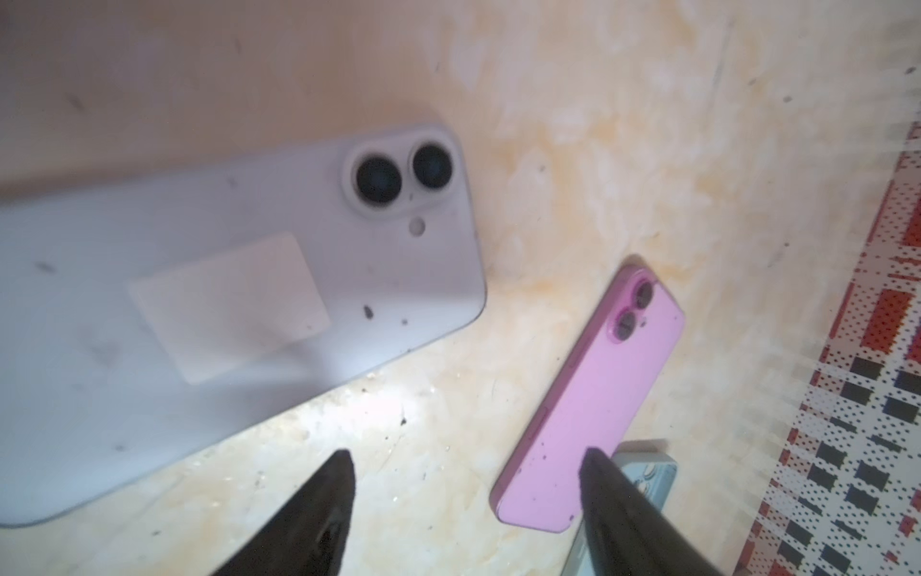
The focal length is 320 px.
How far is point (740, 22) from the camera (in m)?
0.17
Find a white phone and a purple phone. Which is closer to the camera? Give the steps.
White phone: pixel (224, 308), depth ~ 9.2 cm
Purple phone: pixel (597, 399), depth ~ 18.5 cm
Compare the depths: 9.2 < 18.5
Closer: white phone
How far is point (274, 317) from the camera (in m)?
0.10
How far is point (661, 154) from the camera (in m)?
0.17
